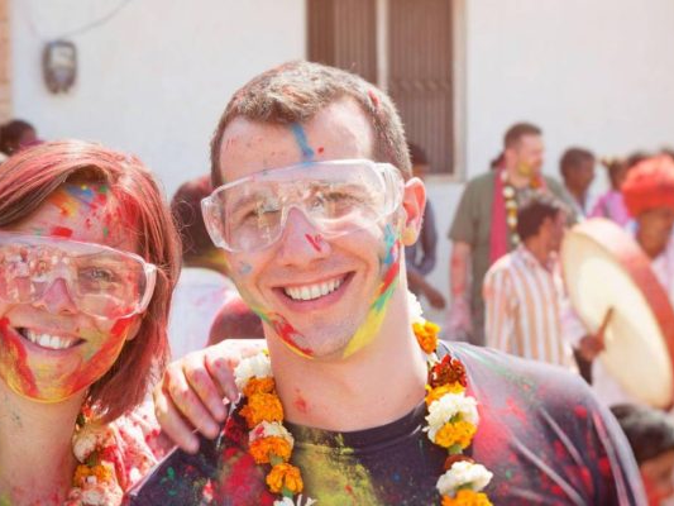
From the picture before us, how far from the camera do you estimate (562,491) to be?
2681 millimetres

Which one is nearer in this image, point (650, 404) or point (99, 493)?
point (99, 493)

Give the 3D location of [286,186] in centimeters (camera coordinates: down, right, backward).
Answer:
(-12, -9, -277)

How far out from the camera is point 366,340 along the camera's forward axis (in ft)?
9.19

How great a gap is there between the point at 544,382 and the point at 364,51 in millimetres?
8195

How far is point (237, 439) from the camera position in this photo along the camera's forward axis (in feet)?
9.16

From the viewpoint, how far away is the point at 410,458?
9.02 feet

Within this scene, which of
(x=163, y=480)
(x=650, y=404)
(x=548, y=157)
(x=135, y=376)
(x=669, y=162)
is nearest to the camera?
(x=163, y=480)

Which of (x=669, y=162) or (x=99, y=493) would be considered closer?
(x=99, y=493)

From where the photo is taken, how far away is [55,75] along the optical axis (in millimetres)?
8847

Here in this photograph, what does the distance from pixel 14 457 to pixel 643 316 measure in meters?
3.79

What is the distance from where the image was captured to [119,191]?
10.1 ft

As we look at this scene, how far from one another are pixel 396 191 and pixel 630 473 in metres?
0.68

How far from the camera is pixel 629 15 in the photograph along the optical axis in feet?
41.4

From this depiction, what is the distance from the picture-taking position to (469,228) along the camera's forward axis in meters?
8.67

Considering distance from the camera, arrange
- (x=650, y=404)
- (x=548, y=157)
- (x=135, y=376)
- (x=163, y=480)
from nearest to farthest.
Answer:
(x=163, y=480)
(x=135, y=376)
(x=650, y=404)
(x=548, y=157)

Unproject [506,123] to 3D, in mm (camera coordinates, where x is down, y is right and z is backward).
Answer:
(-988, 1290, -11441)

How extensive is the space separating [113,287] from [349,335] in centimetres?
57

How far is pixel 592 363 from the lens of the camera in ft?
24.3

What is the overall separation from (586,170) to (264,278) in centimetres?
812

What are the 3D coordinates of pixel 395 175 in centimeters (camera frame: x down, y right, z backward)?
(-15, 11, -285)

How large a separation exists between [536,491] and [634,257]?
3.65 meters

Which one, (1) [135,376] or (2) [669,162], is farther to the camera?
(2) [669,162]
